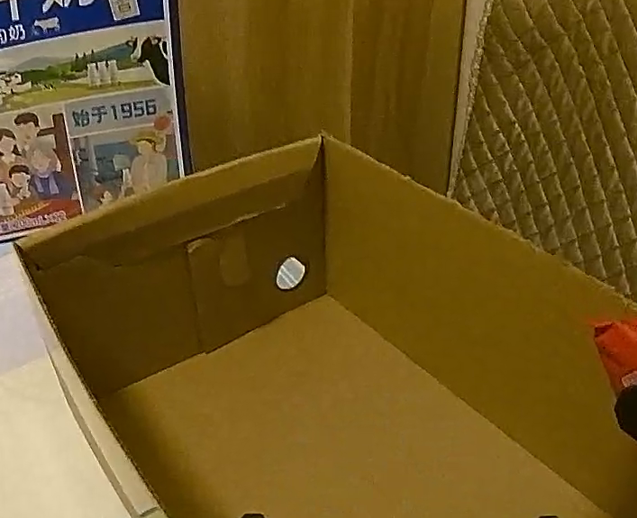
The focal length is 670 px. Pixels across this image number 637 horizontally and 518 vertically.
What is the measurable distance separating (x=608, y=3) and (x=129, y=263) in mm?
606

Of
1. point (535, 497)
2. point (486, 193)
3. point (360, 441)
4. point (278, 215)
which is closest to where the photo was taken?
point (535, 497)

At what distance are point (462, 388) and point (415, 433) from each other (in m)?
0.04

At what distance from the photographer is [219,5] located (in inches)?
28.57

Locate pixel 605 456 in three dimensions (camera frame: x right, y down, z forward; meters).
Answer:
(0.150, 0.101, 0.319)

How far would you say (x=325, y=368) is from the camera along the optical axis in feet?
1.46

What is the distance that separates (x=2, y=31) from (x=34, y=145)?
11.1 cm

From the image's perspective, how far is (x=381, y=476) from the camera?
0.37 metres

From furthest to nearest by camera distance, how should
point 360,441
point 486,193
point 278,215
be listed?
point 486,193 → point 278,215 → point 360,441

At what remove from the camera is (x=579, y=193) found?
774mm

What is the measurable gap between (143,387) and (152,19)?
30.3 centimetres

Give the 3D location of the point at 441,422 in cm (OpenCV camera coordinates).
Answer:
(7.5, 10.0, 40.1)

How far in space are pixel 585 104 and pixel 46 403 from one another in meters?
0.65

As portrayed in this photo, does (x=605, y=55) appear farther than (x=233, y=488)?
Yes

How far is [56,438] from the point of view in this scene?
40.1 centimetres

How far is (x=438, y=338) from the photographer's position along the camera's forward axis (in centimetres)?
41.5

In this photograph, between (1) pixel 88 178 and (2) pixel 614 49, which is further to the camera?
(2) pixel 614 49

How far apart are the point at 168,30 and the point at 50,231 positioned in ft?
0.82

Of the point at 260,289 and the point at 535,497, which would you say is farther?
the point at 260,289

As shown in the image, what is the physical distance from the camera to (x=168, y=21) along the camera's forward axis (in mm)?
535

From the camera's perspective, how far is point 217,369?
17.54 inches

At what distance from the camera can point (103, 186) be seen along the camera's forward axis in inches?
23.66

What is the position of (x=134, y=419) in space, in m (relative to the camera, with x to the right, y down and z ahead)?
(-0.118, 0.098, 0.408)
